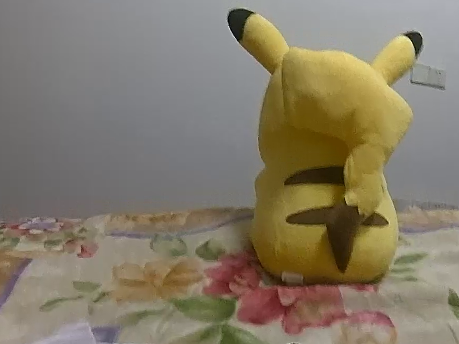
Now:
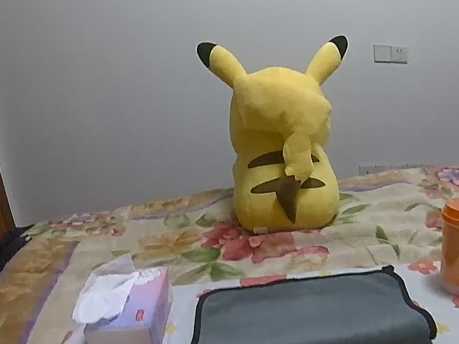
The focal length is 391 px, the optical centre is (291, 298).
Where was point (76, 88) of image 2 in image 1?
[67, 66]
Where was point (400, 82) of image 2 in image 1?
[434, 108]
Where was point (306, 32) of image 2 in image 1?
[340, 37]
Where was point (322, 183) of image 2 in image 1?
[385, 221]
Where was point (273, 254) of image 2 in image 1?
[314, 320]
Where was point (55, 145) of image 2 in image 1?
[35, 130]
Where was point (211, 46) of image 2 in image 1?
[247, 14]
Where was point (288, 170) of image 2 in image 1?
[348, 197]
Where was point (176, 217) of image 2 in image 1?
[168, 240]
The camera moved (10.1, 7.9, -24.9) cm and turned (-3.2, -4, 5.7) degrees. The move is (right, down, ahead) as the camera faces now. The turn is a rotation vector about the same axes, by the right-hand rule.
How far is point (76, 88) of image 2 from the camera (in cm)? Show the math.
In image 1: (67, 66)
Lens distortion: too large to triangulate
Depth ≈ 138.7 cm
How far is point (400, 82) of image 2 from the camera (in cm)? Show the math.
In image 1: (434, 108)
Lens distortion: too large to triangulate
Depth ≈ 160.2 cm
